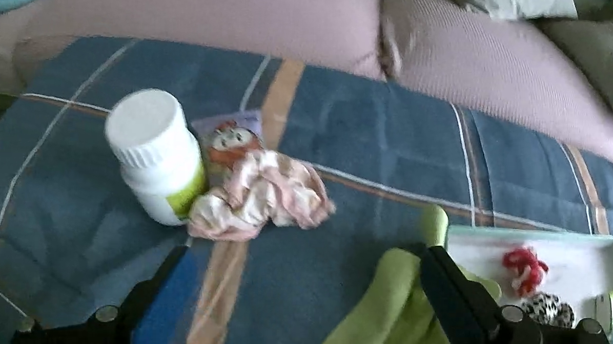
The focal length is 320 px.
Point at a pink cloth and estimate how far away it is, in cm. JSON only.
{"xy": [266, 186], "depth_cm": 21.4}
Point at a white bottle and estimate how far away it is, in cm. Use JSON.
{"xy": [149, 137], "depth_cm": 16.2}
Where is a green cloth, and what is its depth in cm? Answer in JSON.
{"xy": [391, 338], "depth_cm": 19.0}
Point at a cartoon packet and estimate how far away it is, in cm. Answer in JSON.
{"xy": [226, 137], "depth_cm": 25.1}
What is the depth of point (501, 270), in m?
0.231
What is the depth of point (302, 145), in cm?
28.6
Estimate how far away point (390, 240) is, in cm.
24.3
